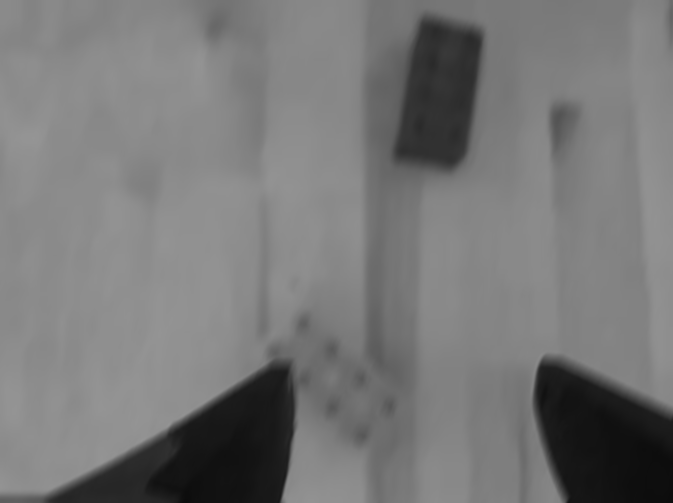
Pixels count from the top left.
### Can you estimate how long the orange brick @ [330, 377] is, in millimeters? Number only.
64

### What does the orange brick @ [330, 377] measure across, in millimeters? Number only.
32

